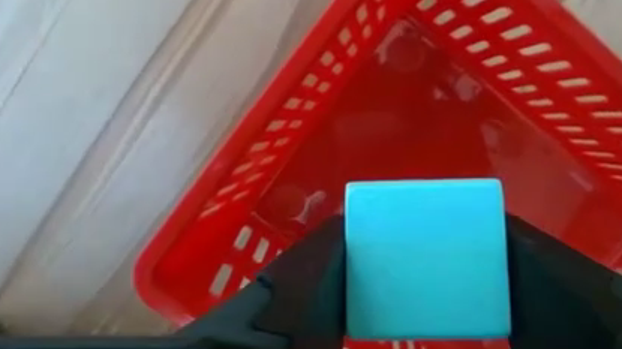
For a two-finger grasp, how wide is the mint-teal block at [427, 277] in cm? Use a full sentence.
The breadth of the mint-teal block at [427, 277] is about 2.9 centimetres.
